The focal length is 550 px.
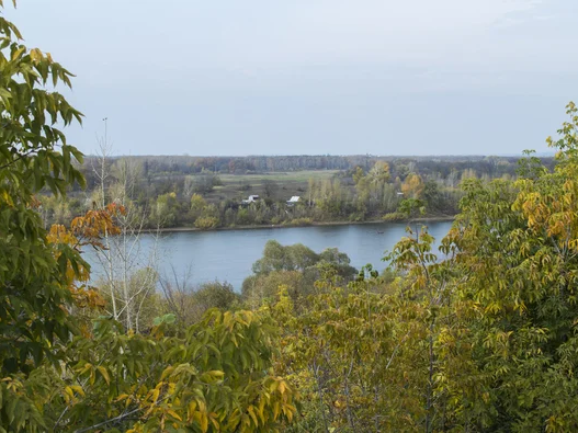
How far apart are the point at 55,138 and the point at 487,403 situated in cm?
445

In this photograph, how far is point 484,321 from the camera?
5608 millimetres

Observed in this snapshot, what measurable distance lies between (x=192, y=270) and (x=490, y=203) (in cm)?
2454

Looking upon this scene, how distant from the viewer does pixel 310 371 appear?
481 cm

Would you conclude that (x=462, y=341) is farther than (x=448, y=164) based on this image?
No

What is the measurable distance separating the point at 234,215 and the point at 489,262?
131 ft

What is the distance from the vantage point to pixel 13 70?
203 centimetres

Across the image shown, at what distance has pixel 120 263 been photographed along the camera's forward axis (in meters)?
11.3

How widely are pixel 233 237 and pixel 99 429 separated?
39.4 meters

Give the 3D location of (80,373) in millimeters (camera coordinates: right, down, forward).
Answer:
(-780, 587, 2044)

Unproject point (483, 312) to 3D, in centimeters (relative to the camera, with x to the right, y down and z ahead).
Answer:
(190, 95, 540)

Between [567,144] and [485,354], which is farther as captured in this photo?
[567,144]

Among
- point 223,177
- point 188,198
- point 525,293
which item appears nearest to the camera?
point 525,293

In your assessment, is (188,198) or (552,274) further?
(188,198)

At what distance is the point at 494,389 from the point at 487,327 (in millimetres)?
851

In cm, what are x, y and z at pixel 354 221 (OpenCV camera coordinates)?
(561, 47, 4688)

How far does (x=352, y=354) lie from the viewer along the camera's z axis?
4256 mm

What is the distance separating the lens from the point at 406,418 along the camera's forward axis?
4.21m

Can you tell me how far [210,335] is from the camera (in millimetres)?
2089

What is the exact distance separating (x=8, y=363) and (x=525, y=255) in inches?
197

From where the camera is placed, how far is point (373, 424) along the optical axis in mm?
4770

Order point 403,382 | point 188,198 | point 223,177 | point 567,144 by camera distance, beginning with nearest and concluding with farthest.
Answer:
point 403,382, point 567,144, point 188,198, point 223,177

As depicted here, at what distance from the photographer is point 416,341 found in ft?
14.5
